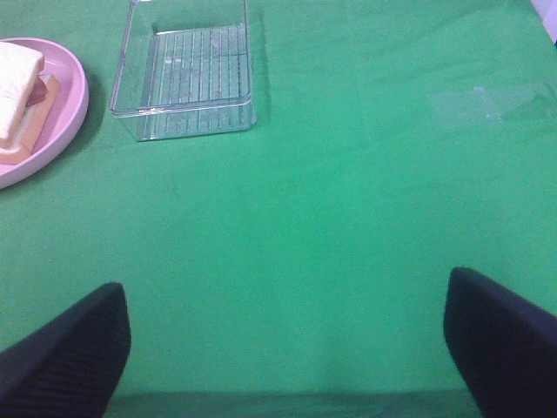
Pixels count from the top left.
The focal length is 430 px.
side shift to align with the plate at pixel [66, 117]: Left: 21 cm
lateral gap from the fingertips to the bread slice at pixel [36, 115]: Left: 24 cm
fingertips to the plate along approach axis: 36 cm
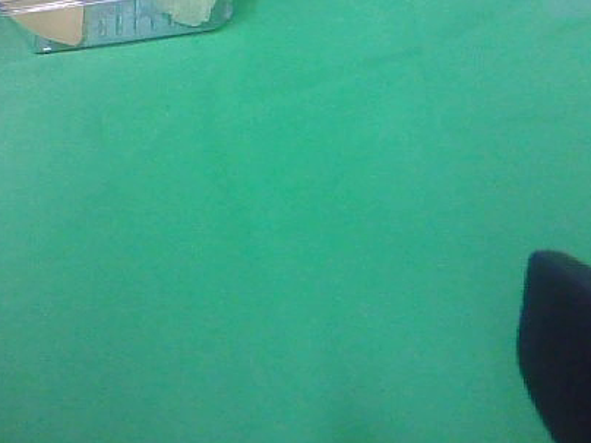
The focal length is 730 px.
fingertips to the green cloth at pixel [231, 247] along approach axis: 21 cm
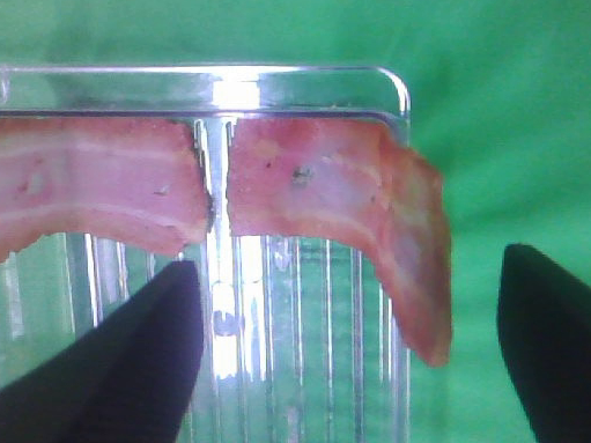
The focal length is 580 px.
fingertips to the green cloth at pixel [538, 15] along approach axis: 9 cm
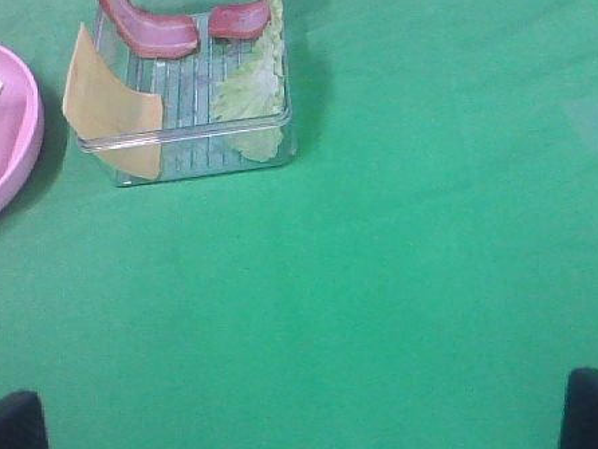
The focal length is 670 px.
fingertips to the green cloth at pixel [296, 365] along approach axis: 21 cm
